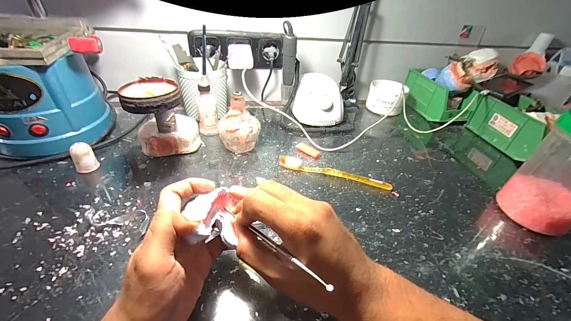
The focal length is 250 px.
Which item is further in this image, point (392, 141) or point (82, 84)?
point (392, 141)

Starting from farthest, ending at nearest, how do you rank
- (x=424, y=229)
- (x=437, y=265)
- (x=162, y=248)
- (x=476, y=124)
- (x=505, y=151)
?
1. (x=476, y=124)
2. (x=505, y=151)
3. (x=424, y=229)
4. (x=437, y=265)
5. (x=162, y=248)

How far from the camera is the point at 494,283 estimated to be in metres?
0.304

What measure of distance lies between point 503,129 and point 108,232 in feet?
2.430

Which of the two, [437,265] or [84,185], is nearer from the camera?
[437,265]

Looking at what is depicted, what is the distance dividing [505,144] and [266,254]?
1.977 feet

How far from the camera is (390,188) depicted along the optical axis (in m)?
0.420

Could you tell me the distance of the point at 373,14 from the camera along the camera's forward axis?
1.963ft

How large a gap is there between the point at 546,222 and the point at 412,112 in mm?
386

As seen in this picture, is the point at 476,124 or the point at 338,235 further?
the point at 476,124

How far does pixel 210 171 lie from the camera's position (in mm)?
423

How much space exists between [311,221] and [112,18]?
22.45 inches

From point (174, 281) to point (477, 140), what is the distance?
0.690 meters

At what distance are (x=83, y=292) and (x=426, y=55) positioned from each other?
87.7cm

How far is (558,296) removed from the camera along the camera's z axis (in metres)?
0.297

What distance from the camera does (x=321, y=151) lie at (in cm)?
49.2

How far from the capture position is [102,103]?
46.3 cm

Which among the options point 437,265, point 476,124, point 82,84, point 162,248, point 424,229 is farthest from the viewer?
point 476,124

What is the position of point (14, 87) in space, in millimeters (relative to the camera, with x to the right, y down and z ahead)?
(-372, -100, 349)

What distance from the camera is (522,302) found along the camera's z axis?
0.944ft

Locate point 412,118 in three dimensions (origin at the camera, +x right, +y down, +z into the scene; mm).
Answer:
(326, -108, 652)

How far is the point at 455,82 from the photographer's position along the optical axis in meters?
0.587

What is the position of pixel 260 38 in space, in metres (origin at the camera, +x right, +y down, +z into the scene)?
(-0.058, -0.277, 0.577)
